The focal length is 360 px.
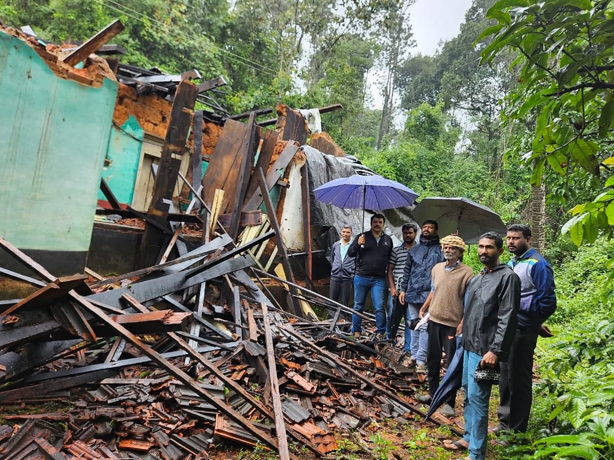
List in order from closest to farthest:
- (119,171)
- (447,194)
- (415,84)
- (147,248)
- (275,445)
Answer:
(275,445) < (147,248) < (119,171) < (447,194) < (415,84)

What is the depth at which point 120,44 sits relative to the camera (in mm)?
15014

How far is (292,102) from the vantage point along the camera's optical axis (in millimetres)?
15162

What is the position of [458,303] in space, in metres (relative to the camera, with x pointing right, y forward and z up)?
(1.55, 3.75, -0.75)

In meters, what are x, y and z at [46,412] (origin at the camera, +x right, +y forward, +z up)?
(-2.04, 2.84, -1.43)

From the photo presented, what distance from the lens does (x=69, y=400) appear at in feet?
9.86

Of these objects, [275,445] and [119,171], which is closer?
[275,445]

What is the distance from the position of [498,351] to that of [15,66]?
214 inches

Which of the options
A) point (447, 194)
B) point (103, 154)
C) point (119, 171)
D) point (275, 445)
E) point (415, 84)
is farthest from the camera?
point (415, 84)

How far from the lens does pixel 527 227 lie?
11.6ft

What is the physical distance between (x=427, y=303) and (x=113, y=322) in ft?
10.9

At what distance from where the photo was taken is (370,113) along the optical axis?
107 feet

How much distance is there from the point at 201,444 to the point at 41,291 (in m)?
1.62

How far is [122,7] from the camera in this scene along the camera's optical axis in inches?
611

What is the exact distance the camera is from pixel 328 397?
12.7ft

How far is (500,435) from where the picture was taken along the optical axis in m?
3.36

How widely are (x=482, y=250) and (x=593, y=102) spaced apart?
1.74 metres

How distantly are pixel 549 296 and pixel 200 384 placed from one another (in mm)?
3146

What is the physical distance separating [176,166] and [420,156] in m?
12.9

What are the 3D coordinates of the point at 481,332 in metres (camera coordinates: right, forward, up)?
(1.35, 2.84, -0.79)

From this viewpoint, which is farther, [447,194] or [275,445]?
[447,194]

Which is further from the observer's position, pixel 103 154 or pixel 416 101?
pixel 416 101

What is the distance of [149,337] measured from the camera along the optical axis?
4265 mm
